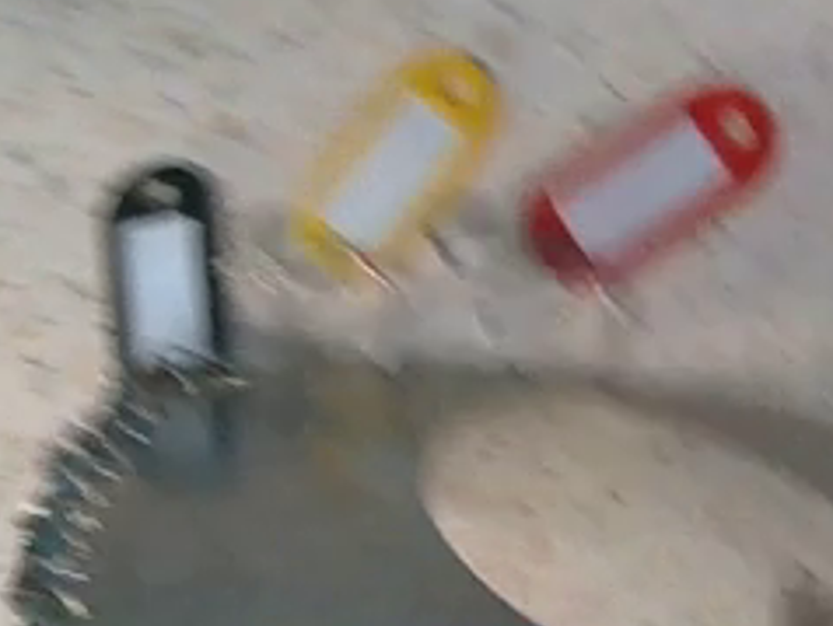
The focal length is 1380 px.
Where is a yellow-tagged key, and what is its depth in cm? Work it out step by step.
Location: (404, 159)
Edge pixels: (321, 259), (481, 65)
Apparent size = sqrt((481 - 321)^2 + (259 - 65)^2) = 251 px
True size ≈ 4.8 cm
Distance from the camera = focal length * true size / apparent size = 1380 * 4.8 / 251 = 26.4 cm
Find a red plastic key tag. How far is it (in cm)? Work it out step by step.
Location: (684, 162)
Edge pixels: (538, 254), (767, 112)
Apparent size = sqrt((767 - 538)^2 + (254 - 112)^2) = 269 px
True size ≈ 4.8 cm
Distance from the camera = focal length * true size / apparent size = 1380 * 4.8 / 269 = 24.6 cm
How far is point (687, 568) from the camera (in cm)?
23.4
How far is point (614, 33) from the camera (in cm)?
25.7
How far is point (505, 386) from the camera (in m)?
0.25
